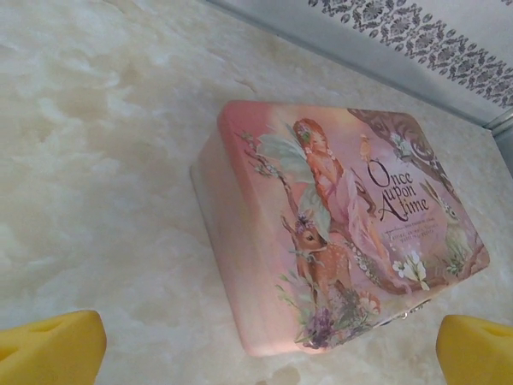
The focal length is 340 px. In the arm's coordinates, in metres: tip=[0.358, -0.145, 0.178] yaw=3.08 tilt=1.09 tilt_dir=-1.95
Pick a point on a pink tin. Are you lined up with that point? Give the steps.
Pink tin: pixel (339, 224)
Going straight down, the gripper lands at: (138, 375)
Gap right in the picture ≈ 0.101 m
Gap up in the picture ≈ 0.096 m
Picture right, in the arm's axes = (cos(yaw), sin(yaw)) = (cos(3.08), sin(3.08)) = (-0.998, 0.062)
Picture up, in the arm's axes = (-sin(yaw), cos(yaw)) = (-0.062, -0.998)
Move = gap right * picture right + gap up * picture up = 0.101 * (-0.998, 0.062) + 0.096 * (-0.062, -0.998) = (-0.107, -0.090) m
New position = tip + move = (0.358, -0.145) + (-0.107, -0.090) = (0.251, -0.235) m
Distance to move = sqrt((-0.107)^2 + (-0.090)^2) = 0.140 m
Lined up (within 0.02 m)? 0.140 >= 0.02, so no
